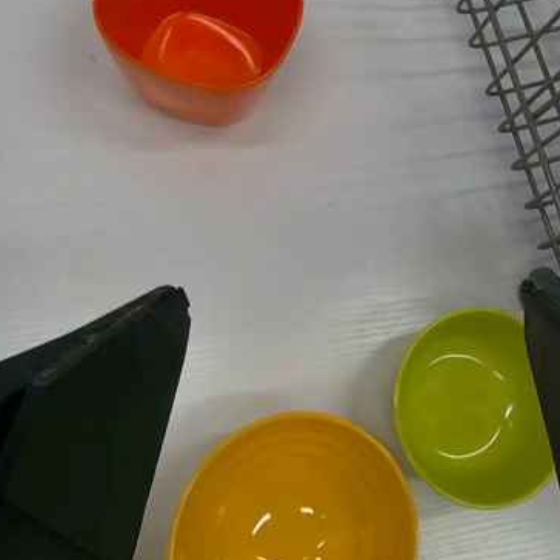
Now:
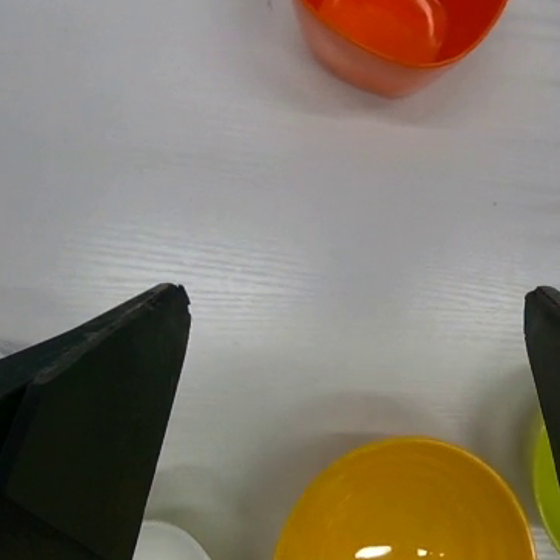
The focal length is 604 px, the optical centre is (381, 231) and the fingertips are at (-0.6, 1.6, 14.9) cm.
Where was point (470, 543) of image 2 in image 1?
[357, 508]
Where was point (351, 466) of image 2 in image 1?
[235, 450]
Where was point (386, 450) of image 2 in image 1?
[261, 428]
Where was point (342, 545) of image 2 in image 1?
[236, 530]
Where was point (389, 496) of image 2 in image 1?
[273, 475]
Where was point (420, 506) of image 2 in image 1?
[304, 480]
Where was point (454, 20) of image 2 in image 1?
[264, 47]
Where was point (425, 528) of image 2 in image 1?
[312, 499]
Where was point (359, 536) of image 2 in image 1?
[251, 517]
